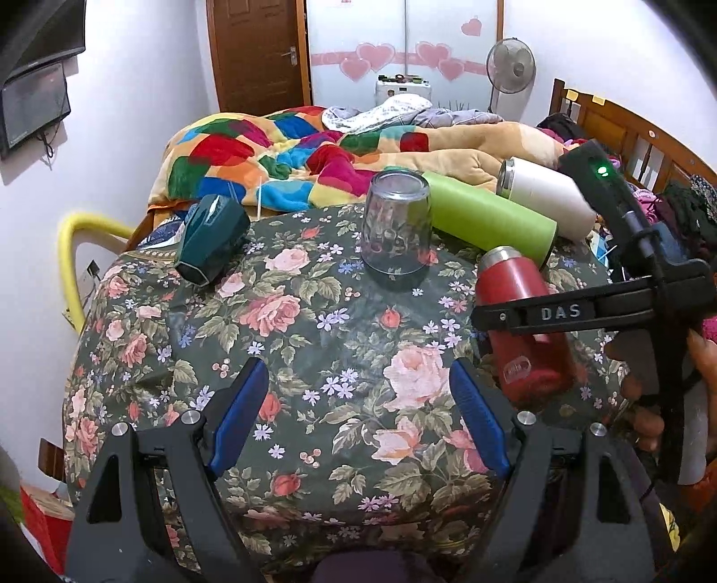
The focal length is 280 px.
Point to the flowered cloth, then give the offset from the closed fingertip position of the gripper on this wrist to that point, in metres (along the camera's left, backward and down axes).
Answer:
(313, 340), offset (0.039, -0.102, 0.010)

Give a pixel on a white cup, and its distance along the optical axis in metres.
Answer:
[546,192], 0.266 metres

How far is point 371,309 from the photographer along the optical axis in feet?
0.819

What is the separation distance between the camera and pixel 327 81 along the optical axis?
1643mm

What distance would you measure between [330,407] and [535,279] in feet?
0.609

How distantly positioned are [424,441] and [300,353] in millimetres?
122

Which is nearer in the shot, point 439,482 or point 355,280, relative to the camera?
point 439,482

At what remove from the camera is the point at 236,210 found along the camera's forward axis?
281mm

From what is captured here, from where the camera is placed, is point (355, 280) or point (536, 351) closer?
point (536, 351)

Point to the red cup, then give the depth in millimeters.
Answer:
[532,365], 145 millimeters

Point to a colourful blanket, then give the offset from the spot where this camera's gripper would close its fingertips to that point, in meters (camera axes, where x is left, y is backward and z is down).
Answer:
(291, 148), offset (0.215, -0.648, -0.480)

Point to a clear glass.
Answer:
(397,224)

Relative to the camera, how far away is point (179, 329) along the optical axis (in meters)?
0.255

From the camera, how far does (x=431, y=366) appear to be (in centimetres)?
21.0

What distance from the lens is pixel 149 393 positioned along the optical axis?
0.781ft

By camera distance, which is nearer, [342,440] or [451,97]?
[342,440]

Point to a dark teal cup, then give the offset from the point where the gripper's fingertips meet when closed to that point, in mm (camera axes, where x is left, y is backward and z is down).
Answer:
(210, 239), offset (155, -124, -86)

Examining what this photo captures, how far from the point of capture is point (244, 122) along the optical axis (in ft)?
2.380

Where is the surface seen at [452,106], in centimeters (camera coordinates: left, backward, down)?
(-75.9, -179.8, -148.0)

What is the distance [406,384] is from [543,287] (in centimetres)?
13.3

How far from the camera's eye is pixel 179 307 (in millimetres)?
278

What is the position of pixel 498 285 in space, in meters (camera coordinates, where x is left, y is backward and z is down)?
(-0.107, -0.194, -0.002)

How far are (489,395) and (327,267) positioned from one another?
227 millimetres
